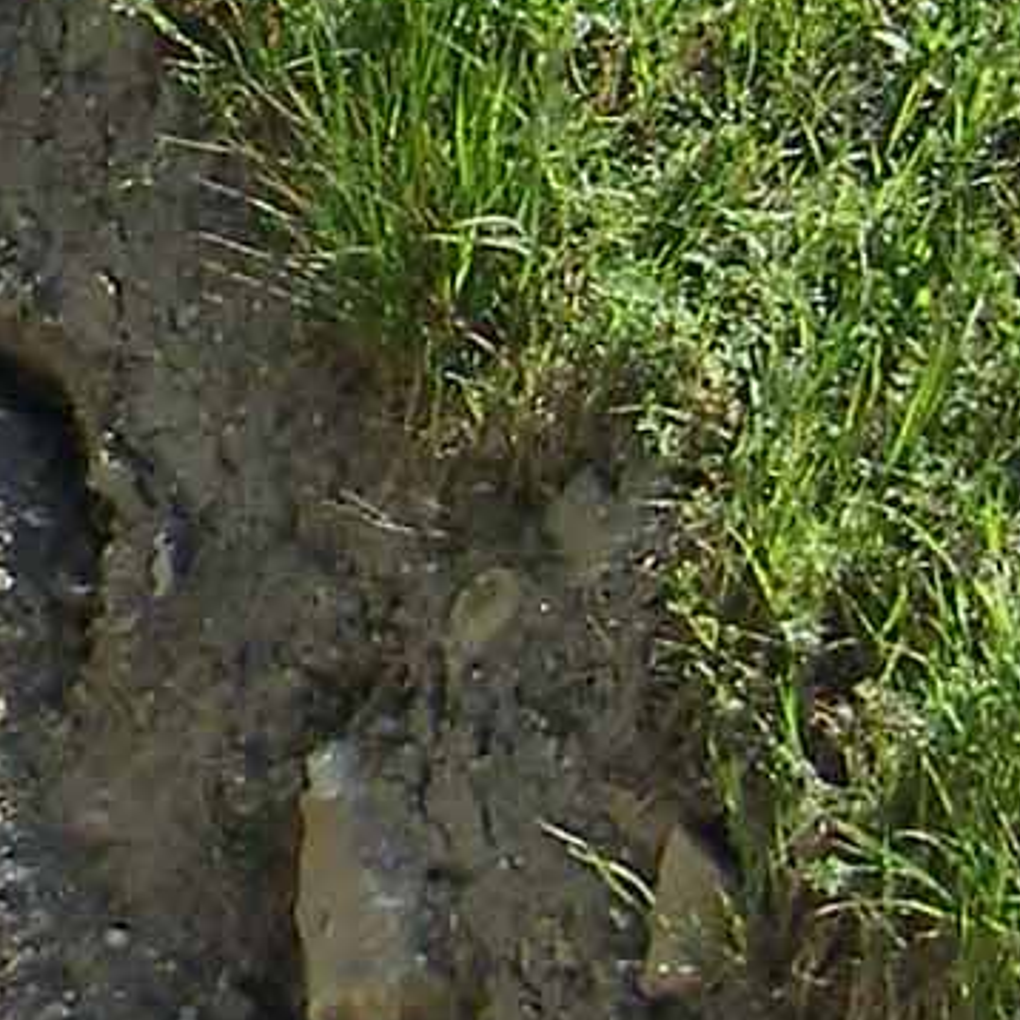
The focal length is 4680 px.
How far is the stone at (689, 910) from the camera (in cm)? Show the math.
Endpoints: (688, 826), (671, 997)
Physical size ≈ 13.8 cm
Size in pixels = sqrt((688 - 671)^2 + (997 - 826)^2) = 172 px
Distance from the camera = focal length * physical size / size in pixels = 4680 * 13.8 / 172 = 375.5 cm
